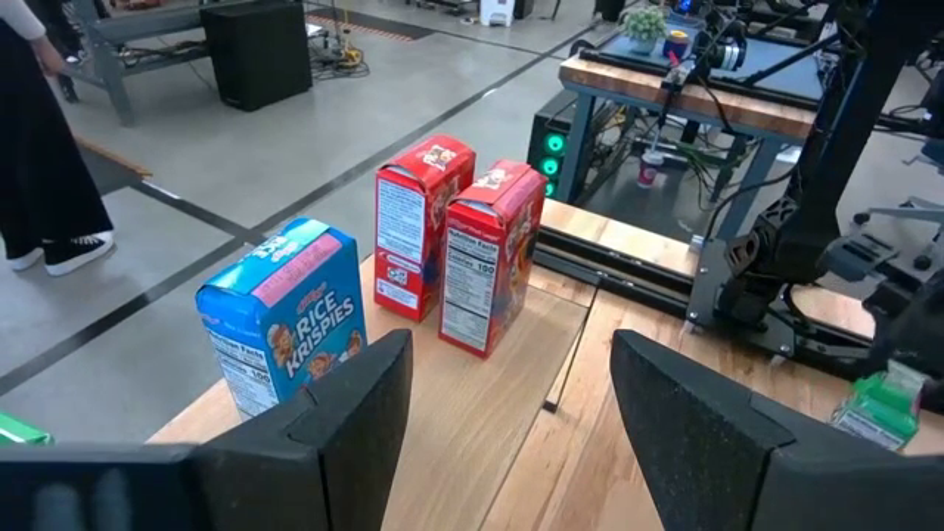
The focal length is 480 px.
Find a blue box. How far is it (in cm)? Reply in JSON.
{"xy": [280, 319], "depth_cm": 22.0}
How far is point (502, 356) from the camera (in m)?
0.36
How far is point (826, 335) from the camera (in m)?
0.60
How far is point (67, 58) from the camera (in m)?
2.79
